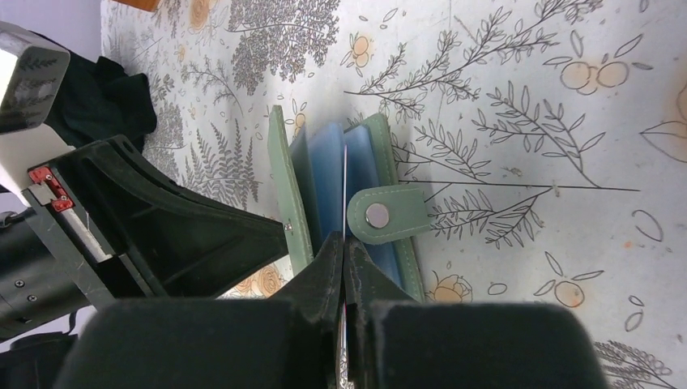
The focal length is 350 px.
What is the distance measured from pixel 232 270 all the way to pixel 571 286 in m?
0.172

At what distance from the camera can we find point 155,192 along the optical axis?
0.182 m

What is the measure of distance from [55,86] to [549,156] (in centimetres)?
22.8

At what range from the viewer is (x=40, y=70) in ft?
0.507

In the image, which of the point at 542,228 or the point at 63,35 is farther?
the point at 63,35

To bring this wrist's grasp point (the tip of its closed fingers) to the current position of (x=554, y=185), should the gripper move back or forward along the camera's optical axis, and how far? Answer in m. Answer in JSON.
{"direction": "back", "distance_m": 0.023}

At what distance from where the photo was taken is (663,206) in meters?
0.106

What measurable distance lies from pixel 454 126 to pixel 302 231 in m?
0.080

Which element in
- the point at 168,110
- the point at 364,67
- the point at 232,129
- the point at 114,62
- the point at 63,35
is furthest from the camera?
the point at 63,35

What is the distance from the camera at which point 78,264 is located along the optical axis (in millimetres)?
159

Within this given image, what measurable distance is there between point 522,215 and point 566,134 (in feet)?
0.109

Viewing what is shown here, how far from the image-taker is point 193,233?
195 millimetres

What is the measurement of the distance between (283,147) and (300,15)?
0.113m

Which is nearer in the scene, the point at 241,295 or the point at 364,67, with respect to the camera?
the point at 364,67

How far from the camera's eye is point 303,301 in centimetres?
7.8

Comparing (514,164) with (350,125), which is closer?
(514,164)

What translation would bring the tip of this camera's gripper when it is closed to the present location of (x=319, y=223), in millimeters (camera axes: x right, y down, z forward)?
(-12, -6, 21)

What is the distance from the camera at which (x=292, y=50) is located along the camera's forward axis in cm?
22.6

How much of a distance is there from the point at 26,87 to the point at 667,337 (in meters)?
0.258

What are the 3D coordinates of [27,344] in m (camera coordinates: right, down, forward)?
(-0.310, 0.141, 0.337)

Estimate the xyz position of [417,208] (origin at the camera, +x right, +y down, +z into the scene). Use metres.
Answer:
(0.031, 0.004, 0.154)

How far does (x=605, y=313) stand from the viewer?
11.7 cm

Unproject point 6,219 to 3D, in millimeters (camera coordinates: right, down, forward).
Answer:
(-172, 10, 175)

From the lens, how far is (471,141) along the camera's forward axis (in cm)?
14.7

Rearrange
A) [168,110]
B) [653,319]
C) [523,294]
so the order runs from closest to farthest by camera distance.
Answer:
[653,319]
[523,294]
[168,110]

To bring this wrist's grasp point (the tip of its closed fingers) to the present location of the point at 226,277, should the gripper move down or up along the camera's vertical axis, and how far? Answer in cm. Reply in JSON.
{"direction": "down", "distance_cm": 2.9}

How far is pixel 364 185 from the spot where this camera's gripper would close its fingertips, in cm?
3.7
